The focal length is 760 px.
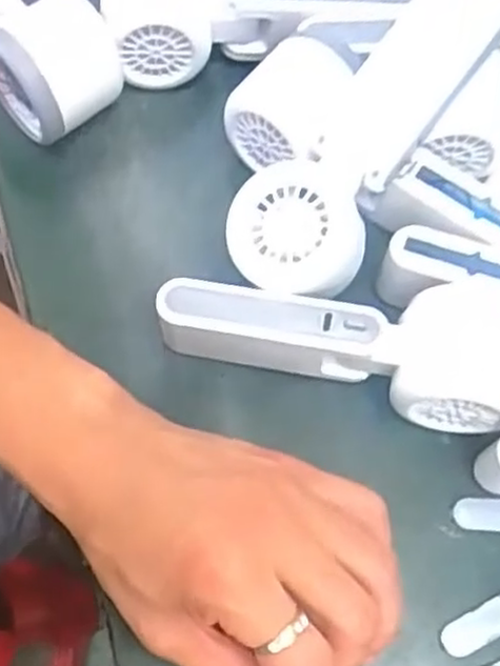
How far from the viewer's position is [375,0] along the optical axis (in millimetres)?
414

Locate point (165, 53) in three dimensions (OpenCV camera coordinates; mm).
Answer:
(-46, -143, 414)

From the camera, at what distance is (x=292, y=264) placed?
348mm

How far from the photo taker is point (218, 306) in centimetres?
35.1

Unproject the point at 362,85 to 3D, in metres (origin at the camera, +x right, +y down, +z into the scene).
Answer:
(0.048, -0.108, 0.364)

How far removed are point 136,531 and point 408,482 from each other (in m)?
0.15

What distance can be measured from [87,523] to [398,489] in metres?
0.15

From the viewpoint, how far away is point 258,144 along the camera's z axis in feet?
1.29

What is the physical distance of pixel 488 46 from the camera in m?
0.37

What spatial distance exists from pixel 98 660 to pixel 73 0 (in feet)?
2.89

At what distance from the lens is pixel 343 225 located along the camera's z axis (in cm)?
34.3

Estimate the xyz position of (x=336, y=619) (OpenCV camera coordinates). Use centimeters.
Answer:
(3.0, 10.0, 25.8)

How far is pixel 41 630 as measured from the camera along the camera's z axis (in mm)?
862

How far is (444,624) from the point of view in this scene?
0.34 m

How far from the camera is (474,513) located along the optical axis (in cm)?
35.7

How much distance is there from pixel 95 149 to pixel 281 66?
11.1 centimetres

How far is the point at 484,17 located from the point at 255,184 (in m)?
0.12

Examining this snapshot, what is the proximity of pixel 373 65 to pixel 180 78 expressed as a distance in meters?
0.12
